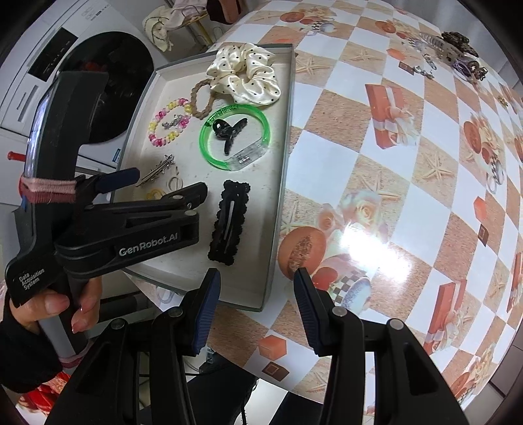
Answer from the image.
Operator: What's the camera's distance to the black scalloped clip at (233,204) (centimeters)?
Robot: That's 19.8 cm.
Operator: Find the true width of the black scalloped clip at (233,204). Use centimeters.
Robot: I'd put it at 2.7 cm.
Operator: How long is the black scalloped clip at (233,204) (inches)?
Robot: I'd say 3.2 in.
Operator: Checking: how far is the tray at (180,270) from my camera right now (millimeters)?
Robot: The tray at (180,270) sits about 212 mm away.
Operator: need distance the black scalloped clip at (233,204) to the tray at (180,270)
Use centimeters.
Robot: Roughly 9.7 cm.
